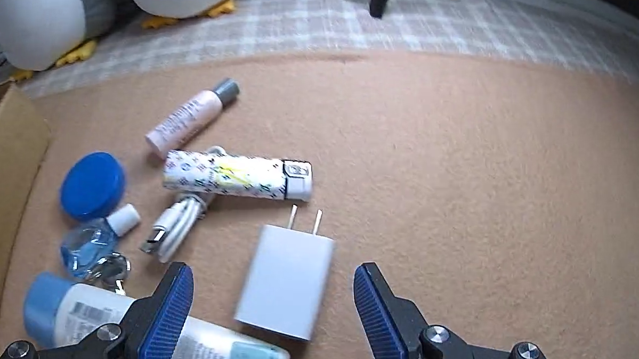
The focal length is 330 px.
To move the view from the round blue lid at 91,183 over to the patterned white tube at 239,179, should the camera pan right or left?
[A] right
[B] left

[A]

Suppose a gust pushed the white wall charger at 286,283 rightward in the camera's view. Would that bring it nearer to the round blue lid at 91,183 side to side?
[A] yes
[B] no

[B]

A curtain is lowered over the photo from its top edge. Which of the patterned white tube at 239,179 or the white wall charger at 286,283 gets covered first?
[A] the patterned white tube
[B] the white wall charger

[A]

